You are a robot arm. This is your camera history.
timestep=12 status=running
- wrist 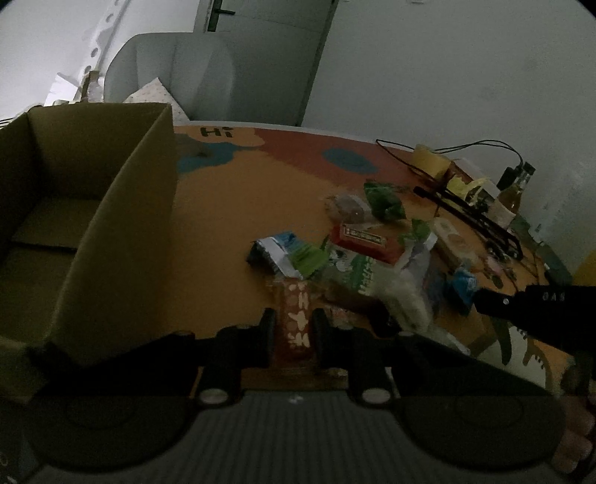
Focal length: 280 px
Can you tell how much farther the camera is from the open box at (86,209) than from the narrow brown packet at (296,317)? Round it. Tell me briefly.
3 inches.
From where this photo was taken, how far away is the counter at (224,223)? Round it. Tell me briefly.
Somewhere near 10 inches.
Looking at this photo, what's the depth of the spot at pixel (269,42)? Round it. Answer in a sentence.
The depth is 55 inches.
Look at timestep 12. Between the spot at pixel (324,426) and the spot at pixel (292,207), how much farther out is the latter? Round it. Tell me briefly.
About 9 inches further away.
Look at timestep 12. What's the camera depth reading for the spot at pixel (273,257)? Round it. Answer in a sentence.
The spot at pixel (273,257) sits about 8 inches away.
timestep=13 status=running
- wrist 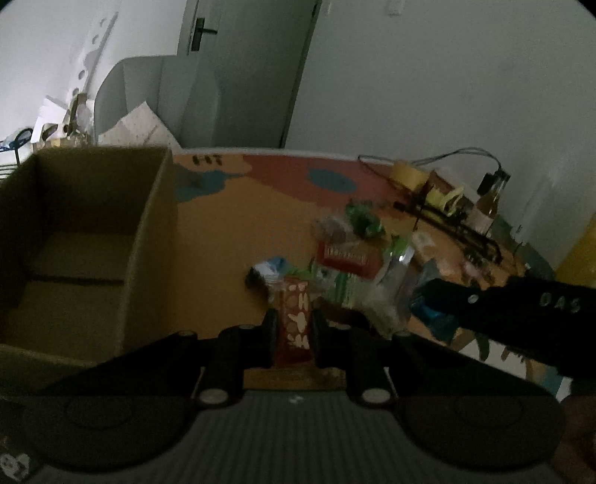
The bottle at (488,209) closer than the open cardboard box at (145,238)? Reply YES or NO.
NO
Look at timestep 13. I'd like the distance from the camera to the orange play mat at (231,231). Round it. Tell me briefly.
Around 12 inches.
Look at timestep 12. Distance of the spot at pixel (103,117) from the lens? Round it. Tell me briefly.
Roughly 6 inches.
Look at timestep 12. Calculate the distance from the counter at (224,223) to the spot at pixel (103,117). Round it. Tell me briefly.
Straight line: 6 inches.
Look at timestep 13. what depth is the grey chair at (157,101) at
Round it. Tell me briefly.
Looks like 32 inches.
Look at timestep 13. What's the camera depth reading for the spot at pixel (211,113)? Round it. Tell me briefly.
Close to 33 inches.
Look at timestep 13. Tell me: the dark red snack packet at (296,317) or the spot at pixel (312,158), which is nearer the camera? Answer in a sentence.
The closer one is the dark red snack packet at (296,317).
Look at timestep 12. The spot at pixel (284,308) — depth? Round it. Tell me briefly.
Around 5 inches.
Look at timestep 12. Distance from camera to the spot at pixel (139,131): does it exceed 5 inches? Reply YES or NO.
YES
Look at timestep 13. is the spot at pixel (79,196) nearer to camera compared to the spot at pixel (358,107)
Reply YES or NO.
YES
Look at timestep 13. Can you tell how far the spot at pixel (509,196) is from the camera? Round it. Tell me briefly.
About 24 inches from the camera.
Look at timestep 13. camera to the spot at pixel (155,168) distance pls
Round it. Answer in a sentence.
That's 8 inches.
